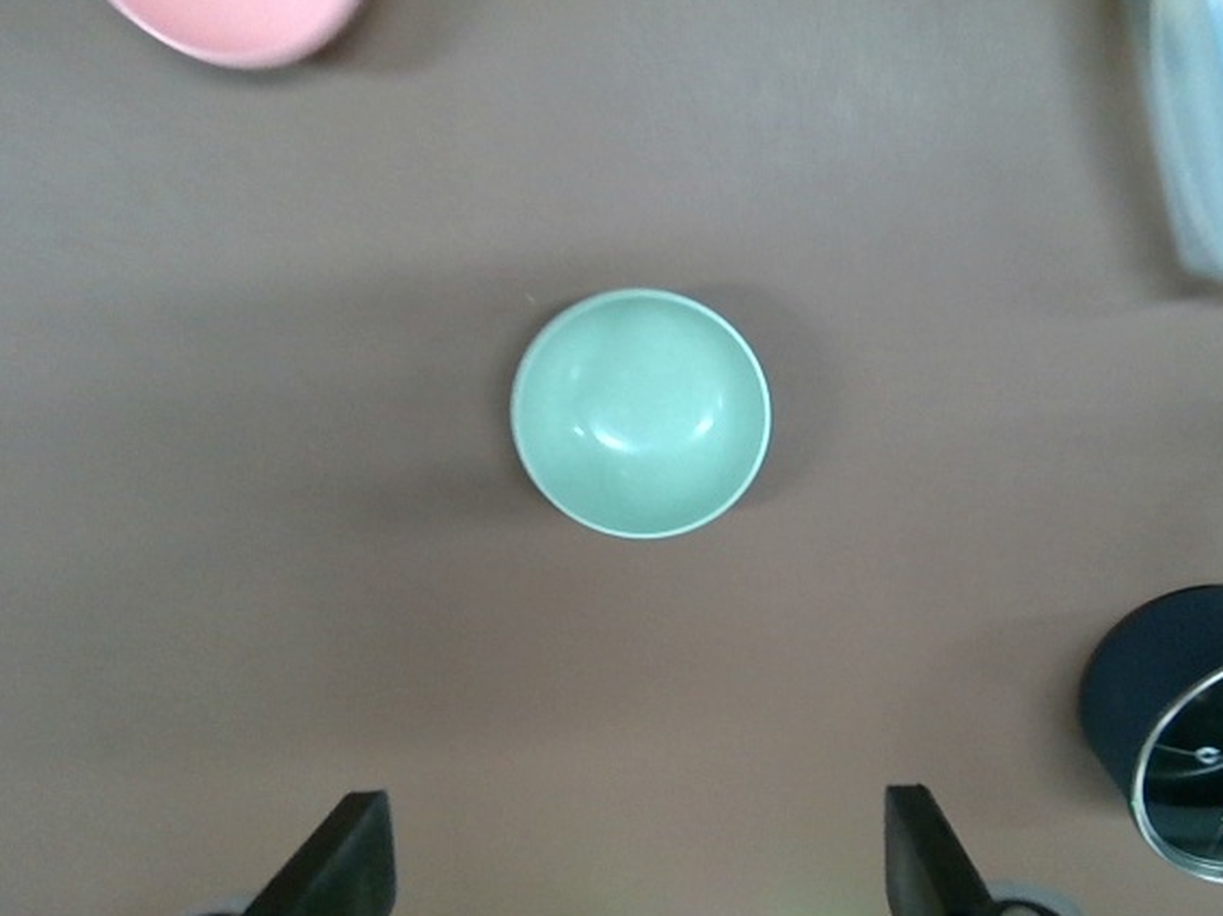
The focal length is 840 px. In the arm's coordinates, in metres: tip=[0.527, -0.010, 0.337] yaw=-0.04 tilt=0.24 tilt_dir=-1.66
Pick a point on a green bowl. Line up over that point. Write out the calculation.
Green bowl: pixel (640, 415)
Going straight down, the gripper lands at: (678, 391)
Error right in the image ≈ -0.022 m
Error up in the image ≈ -0.015 m
Image right, in the arm's axes = (cos(yaw), sin(yaw)) = (cos(-0.04), sin(-0.04)) = (0.999, -0.040)
Image up, in the arm's axes = (-sin(yaw), cos(yaw)) = (0.040, 0.999)
Move = error right × image right + error up × image up = -0.022 × (0.999, -0.040) + (-0.015) × (0.040, 0.999) = (-0.023, -0.014) m
Goal = tip + move = (0.527, -0.010) + (-0.023, -0.014) = (0.504, -0.024) m
Length of the move = √((-0.023)² + (-0.014)²) = 0.027 m
Lined up already (within 0.02 m)? 0.027 ≥ 0.02, so no
